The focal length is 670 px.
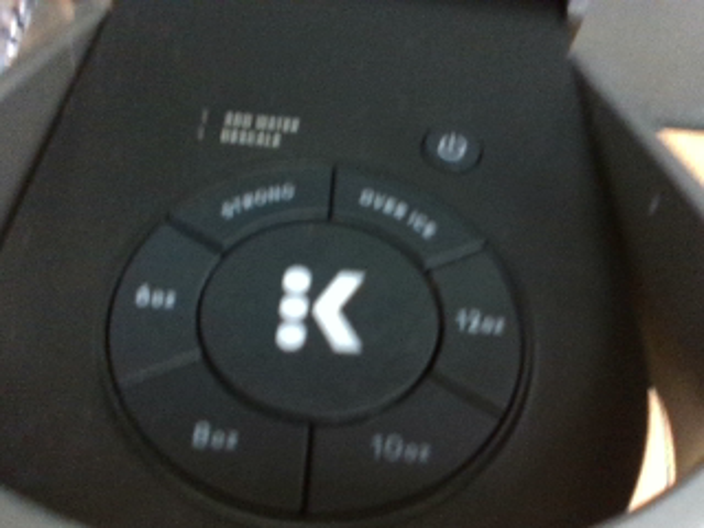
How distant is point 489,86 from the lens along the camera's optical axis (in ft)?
0.512

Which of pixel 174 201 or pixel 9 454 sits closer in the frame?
pixel 9 454

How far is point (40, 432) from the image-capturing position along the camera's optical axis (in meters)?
0.115

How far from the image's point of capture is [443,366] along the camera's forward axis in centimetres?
12.4

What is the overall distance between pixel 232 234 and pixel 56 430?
0.151 ft

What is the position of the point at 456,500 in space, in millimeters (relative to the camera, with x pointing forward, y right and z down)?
(113, 16, 40)

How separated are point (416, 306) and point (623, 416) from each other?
4.3 centimetres

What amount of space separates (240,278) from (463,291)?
43 millimetres

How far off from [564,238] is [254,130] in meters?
0.069

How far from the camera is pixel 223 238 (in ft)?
0.431

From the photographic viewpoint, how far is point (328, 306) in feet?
0.416

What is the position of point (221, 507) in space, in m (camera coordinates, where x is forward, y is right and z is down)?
(0.110, -0.023, 0.040)

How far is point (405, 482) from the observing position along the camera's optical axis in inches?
4.48

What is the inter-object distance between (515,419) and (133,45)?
0.115 meters

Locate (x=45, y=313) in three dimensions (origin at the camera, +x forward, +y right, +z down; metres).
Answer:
(0.124, -0.058, 0.009)

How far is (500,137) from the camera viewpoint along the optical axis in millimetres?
150

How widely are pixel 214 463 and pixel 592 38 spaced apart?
47.4 centimetres

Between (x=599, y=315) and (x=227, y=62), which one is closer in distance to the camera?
(x=599, y=315)

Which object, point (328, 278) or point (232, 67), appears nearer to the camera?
point (328, 278)

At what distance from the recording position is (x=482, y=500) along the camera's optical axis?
0.375 feet

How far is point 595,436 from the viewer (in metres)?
0.122
